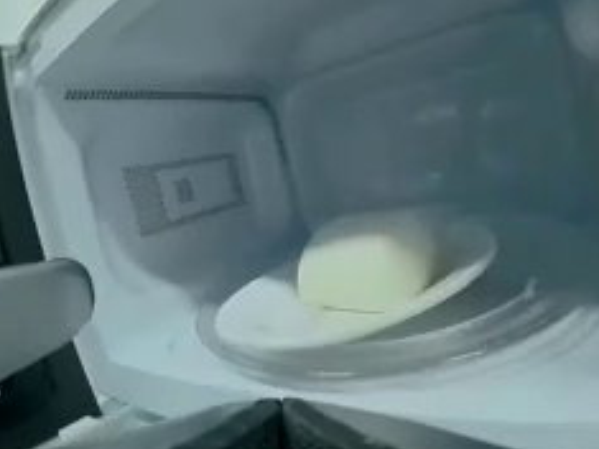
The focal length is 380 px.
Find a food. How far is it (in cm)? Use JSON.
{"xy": [365, 261], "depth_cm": 17.4}
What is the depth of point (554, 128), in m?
0.269
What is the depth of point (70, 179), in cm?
21.3
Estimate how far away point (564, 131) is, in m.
0.263
